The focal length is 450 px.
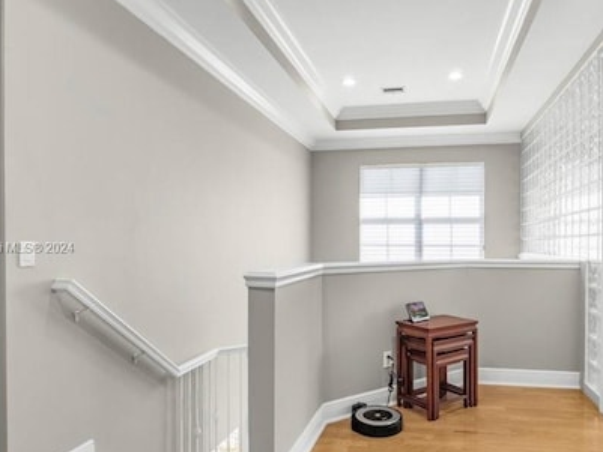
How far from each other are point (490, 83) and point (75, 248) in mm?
3929

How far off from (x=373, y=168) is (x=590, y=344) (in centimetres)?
373

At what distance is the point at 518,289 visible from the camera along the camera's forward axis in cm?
341

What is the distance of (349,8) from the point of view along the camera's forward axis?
10.5 ft

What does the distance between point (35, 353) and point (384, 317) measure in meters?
2.01

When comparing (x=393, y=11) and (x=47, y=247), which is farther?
(x=393, y=11)

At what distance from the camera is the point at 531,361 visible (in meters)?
3.35

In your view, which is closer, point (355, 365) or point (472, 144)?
point (355, 365)

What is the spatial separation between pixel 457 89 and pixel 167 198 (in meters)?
3.24

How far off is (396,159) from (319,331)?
3774 millimetres

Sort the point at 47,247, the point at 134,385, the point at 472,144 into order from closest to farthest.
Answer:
1. the point at 47,247
2. the point at 134,385
3. the point at 472,144

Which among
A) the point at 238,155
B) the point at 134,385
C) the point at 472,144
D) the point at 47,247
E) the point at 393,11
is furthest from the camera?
the point at 472,144

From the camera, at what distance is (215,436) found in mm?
3459

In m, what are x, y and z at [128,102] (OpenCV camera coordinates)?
(-0.96, -0.70, 2.76)

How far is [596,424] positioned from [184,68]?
3617 mm

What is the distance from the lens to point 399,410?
2952 mm

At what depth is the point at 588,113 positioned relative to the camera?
302 centimetres

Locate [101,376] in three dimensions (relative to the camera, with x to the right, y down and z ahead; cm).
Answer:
(-103, 80, 249)

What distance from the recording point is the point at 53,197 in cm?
225

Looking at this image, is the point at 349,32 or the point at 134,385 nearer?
the point at 134,385

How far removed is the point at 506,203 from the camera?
554 centimetres

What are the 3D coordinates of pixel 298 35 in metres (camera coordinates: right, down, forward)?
(0.00, -1.50, 3.64)

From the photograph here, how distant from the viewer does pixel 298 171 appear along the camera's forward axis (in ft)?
18.8
